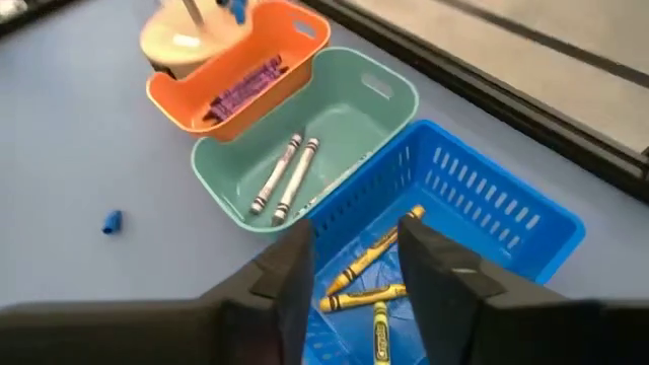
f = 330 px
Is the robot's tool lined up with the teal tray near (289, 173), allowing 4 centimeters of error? No.
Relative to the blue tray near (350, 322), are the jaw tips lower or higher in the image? The jaw tips are higher in the image.
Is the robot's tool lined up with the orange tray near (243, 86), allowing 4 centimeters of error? No.
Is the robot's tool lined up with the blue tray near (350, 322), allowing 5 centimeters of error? No.
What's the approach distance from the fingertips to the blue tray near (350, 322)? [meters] Approximately 0.072 meters.
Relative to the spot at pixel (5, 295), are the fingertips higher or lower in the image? In the image, the fingertips appear higher than the spot at pixel (5, 295).
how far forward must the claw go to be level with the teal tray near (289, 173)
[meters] That'd be 0.168 meters.
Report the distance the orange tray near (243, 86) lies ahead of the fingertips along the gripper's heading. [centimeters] 25.4 centimeters or so.
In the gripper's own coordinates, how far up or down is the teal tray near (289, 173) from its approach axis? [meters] Move the gripper 0.037 meters down.
